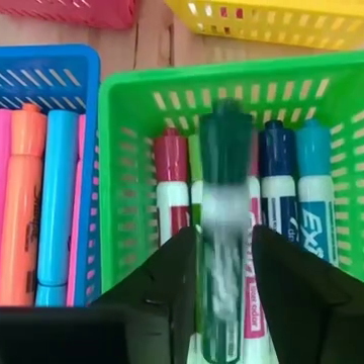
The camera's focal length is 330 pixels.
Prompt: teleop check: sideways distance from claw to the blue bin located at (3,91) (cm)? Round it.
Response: 11 centimetres left

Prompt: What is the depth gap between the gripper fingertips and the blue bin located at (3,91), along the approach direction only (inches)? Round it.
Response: 3 inches

